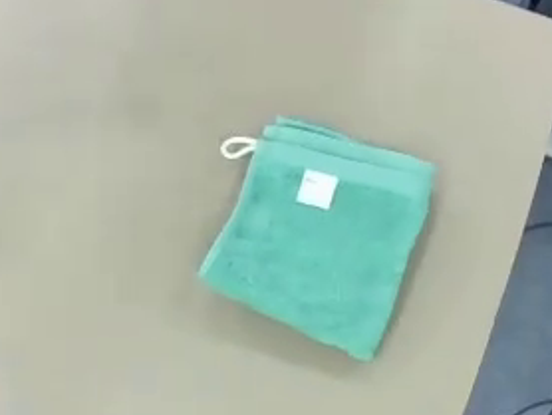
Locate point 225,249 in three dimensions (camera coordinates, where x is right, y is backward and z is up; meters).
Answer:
(-0.044, -0.624, -0.036)

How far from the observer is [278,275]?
24.57 inches

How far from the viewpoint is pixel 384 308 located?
609 millimetres

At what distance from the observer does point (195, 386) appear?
641mm

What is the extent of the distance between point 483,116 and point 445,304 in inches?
7.50

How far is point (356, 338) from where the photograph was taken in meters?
0.608

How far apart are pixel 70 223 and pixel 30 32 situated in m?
0.235

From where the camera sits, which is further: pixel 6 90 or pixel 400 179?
pixel 6 90

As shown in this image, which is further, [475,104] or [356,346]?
[475,104]

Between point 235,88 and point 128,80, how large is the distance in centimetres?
11.5

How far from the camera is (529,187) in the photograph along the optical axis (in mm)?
658

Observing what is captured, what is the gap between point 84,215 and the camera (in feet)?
2.291

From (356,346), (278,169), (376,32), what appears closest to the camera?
(356,346)

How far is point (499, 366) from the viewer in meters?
1.472

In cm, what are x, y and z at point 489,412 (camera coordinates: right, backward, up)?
(45.7, -144.8, -43.4)

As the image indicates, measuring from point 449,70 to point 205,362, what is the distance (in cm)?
37.1

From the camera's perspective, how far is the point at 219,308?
0.659 metres

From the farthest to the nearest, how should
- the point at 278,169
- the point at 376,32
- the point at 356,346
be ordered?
1. the point at 376,32
2. the point at 278,169
3. the point at 356,346

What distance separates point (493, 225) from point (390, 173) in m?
0.112

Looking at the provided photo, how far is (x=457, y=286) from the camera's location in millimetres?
640

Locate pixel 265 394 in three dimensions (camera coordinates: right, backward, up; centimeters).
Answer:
(-1.0, -63.3, -16.8)

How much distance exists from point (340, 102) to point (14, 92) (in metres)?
0.352

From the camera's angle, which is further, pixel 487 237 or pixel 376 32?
pixel 376 32
